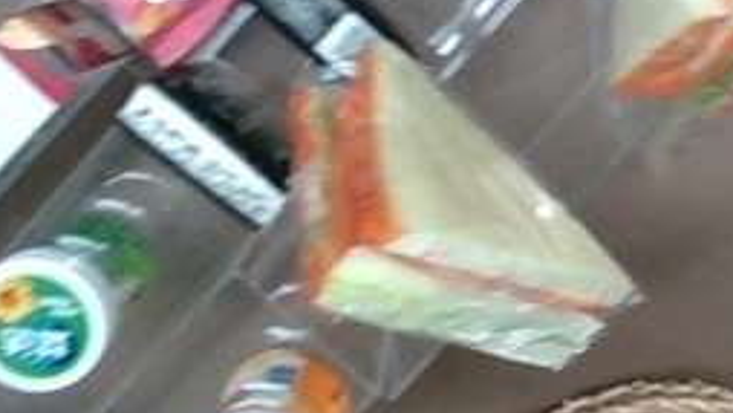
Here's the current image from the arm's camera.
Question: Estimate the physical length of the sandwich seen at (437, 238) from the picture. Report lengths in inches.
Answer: Taking its longest dimension, the sandwich seen at (437, 238) measures about 6in.

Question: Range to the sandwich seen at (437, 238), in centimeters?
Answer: The estimated depth of the sandwich seen at (437, 238) from the camera is 34cm.

